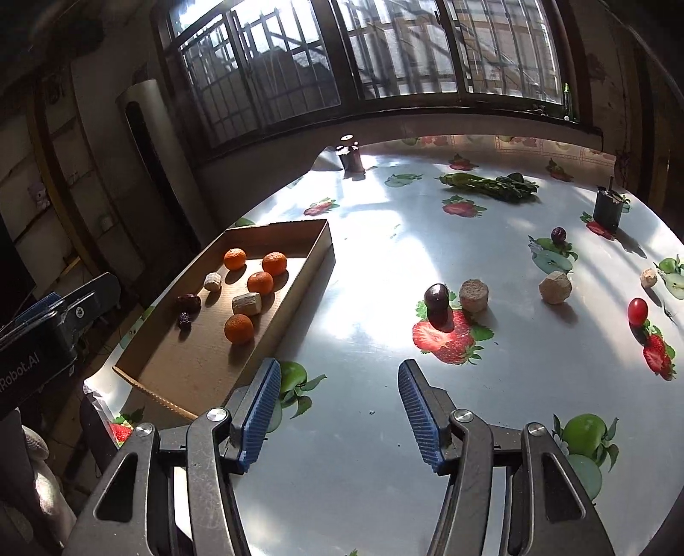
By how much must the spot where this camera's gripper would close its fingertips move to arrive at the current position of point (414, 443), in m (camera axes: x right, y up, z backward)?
(0.052, -0.066, -0.026)

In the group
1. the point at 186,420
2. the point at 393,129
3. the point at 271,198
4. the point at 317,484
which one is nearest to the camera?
the point at 317,484

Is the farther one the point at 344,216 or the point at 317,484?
the point at 344,216

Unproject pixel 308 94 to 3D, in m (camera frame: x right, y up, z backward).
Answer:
(-0.185, 1.275, -1.306)

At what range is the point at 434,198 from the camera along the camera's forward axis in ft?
1.39

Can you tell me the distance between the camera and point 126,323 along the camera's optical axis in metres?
1.27

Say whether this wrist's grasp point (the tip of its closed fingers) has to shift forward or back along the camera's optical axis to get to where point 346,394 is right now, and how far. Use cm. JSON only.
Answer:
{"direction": "forward", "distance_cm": 7.0}

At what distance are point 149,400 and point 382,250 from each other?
34.8 centimetres

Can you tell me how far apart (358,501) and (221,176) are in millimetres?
2064

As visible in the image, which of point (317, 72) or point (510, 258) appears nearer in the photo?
point (510, 258)

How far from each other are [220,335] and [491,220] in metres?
0.40

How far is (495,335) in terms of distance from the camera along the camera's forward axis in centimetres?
20.0

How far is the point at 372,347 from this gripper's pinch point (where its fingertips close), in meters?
0.10

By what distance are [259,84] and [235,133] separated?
47.4 centimetres

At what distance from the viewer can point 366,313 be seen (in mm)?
260

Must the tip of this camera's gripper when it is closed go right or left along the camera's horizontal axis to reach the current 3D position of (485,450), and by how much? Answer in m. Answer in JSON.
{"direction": "right", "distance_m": 0.041}

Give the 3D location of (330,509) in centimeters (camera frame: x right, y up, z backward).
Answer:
(-0.5, -14.3, -13.2)

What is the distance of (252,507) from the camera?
5.43 inches

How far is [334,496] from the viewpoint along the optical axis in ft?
0.46

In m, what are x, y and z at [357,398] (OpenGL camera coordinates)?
(0.015, -0.081, -0.193)

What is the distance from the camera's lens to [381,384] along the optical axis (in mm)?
198

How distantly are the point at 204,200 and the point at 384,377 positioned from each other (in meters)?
2.07

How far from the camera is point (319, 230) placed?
368mm

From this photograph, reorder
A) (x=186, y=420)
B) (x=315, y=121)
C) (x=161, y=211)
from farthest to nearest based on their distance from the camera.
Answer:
1. (x=161, y=211)
2. (x=315, y=121)
3. (x=186, y=420)

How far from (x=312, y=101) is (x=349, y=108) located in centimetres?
31.0

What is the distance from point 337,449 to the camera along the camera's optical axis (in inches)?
6.53
